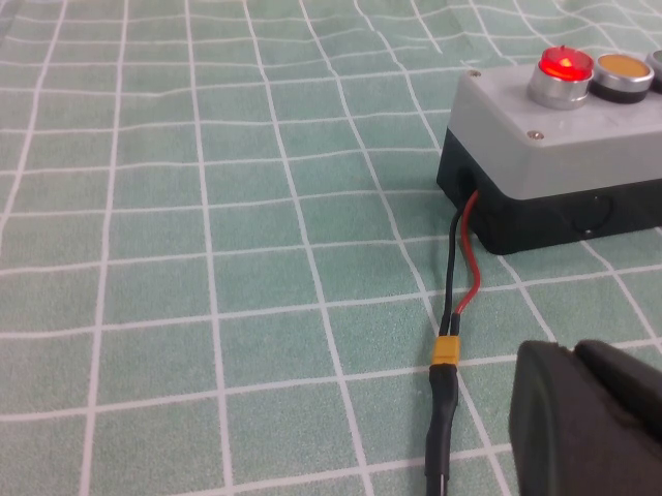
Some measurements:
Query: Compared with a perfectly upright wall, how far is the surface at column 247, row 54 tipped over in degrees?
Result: 90
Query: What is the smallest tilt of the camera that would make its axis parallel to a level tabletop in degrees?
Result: 43
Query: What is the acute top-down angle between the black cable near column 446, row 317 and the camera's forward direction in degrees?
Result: 10
